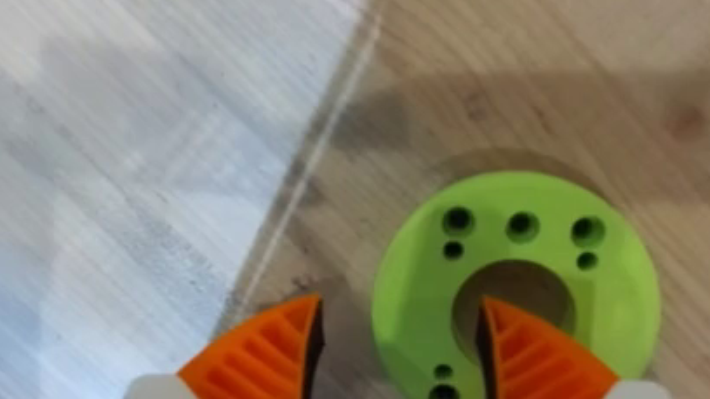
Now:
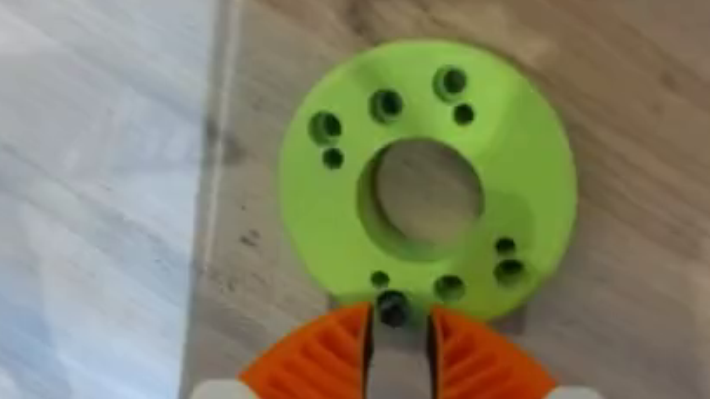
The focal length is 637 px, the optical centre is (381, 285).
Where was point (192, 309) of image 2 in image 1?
[215, 339]
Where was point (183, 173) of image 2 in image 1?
[253, 203]
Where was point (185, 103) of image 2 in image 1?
[278, 138]
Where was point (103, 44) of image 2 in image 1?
[210, 59]
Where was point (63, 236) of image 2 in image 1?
[94, 234]
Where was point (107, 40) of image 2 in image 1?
[215, 57]
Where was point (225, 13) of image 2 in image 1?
[347, 66]
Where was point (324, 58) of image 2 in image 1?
[432, 132]
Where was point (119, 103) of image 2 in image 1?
[206, 119]
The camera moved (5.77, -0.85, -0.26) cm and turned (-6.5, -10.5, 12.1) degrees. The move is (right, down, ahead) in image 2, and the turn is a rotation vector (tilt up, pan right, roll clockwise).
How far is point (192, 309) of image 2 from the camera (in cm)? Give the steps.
In image 1: (215, 339)
Lens distortion: small
Corrected for the turn = (215, 339) rotated by (6.5, 10.5, -12.1) degrees = (342, 287)
Disparity in x = 342 − 192 = 150 px
Pixels from centre = 342 − 381 = -39 px
Depth = (focal length × move right − pixels from centre × move ahead) / disparity = (637 × 5.77 − (-39) × (-0.26)) / 150 = (3675.49 − 10.14) / 150 = 3665.35 / 150 = 24.4 cm
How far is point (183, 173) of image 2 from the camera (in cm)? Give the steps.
In image 1: (253, 203)
Lens distortion: small
Corrected for the turn = (253, 203) rotated by (6.5, 10.5, -12.1) degrees = (348, 148)
Disparity in x = 348 − 183 = 165 px
Pixels from centre = 348 − 381 = -33 px
Depth = (focal length × move right − pixels from centre × move ahead) / disparity = (637 × 5.77 − (-33) × (-0.26)) / 165 = (3675.49 − 8.58) / 165 = 3666.91 / 165 = 22.2 cm
